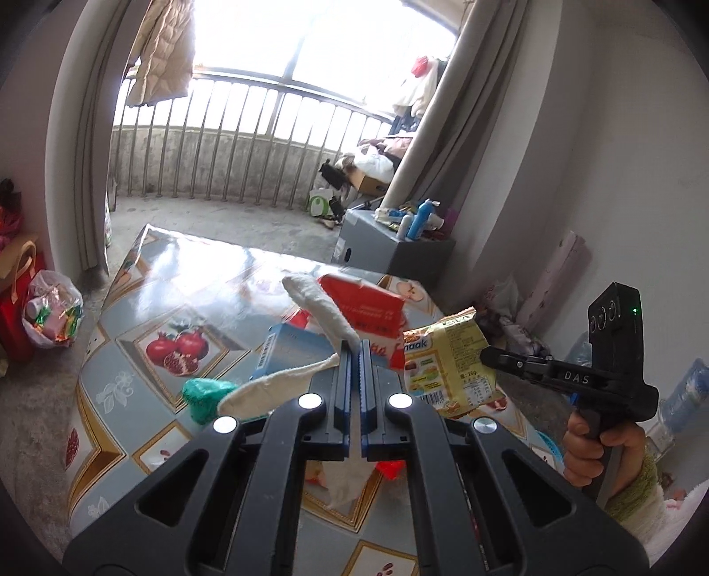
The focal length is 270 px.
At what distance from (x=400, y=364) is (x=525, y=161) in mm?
1436

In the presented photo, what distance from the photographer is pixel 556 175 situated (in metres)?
1.346

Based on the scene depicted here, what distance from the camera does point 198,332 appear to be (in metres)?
0.319

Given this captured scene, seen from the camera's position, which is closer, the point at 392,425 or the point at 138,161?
the point at 392,425

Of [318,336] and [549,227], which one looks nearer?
[318,336]

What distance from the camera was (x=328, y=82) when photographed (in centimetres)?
193.8

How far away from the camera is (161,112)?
1.429m

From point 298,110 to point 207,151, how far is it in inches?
32.07

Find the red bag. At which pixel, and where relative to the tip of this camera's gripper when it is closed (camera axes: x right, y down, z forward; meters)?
(367, 305), offset (0.013, -0.007, 0.197)

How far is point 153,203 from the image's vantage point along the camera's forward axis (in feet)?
5.439

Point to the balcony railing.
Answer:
[248, 146]

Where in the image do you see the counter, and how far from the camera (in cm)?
(132, 319), 28.1 cm

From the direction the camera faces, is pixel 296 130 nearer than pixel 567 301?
No

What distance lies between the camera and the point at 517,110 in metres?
1.132

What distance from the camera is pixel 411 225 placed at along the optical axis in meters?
1.191

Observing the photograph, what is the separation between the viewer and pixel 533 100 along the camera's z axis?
102.9cm

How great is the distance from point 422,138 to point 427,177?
0.812ft

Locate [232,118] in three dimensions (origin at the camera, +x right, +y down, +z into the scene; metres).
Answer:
(-0.998, -1.315, 1.741)

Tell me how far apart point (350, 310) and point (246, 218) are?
6.075 feet

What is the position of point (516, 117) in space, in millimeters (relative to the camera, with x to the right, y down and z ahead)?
(912, -940, 1145)
